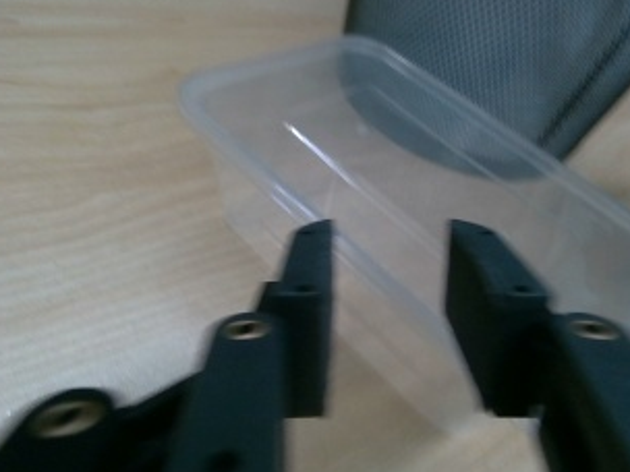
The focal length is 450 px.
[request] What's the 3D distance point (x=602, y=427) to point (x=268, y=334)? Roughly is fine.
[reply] Taking depth into account, point (x=602, y=427) and point (x=268, y=334) are 5 cm apart.
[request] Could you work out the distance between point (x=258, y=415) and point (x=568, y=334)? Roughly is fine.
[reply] The actual distance between point (x=258, y=415) and point (x=568, y=334) is close to 5 cm.
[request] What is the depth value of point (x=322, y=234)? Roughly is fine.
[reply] The camera is separated from point (x=322, y=234) by 11 cm.
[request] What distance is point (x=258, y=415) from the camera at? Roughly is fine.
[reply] Point (x=258, y=415) is at a depth of 5 cm.
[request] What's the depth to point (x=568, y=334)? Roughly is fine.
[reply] The depth of point (x=568, y=334) is 7 cm.
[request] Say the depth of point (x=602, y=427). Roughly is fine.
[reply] Along the camera's viewing axis, point (x=602, y=427) is 5 cm out.
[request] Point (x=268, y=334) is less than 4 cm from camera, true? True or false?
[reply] false
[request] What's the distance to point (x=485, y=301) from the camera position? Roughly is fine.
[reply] The z-distance from the camera to point (x=485, y=301) is 8 cm.
